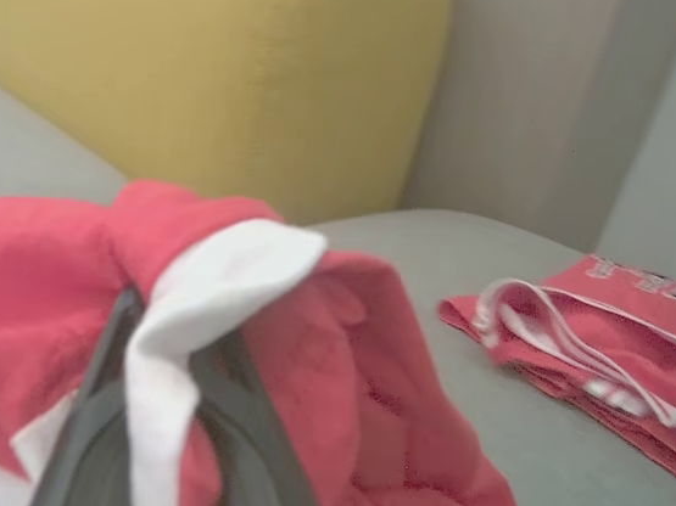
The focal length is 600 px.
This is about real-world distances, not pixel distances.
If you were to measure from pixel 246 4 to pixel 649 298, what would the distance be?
419 millimetres

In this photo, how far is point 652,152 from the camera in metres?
0.866

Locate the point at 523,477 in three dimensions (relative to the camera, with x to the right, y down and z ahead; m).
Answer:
(0.087, 0.109, 0.321)

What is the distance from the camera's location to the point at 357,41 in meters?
0.647

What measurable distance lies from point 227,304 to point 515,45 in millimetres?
755

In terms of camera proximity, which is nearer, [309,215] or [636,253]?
[309,215]

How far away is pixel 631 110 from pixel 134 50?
1.970 ft

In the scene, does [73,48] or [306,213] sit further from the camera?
[73,48]

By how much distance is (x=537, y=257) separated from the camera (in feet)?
2.042

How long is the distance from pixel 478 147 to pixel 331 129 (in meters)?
0.219

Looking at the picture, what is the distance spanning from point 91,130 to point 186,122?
22.6cm

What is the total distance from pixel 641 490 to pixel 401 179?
1.785ft

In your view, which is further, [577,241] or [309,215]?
[577,241]

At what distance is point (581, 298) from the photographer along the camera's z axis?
0.429 meters

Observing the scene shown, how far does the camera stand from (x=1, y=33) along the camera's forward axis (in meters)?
0.978

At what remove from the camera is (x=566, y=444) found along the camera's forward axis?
1.168ft

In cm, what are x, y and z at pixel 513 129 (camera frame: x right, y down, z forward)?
(19.9, -14.6, 78.2)

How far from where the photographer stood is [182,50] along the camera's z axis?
0.643m

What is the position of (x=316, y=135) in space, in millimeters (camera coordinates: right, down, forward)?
(-25, -128, 664)

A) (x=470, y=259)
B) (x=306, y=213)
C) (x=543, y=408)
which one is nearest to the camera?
(x=543, y=408)

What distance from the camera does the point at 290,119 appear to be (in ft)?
2.079

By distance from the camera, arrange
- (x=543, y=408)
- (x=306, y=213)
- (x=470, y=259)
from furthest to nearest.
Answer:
(x=306, y=213) → (x=470, y=259) → (x=543, y=408)

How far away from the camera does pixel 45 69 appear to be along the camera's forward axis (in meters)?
0.871
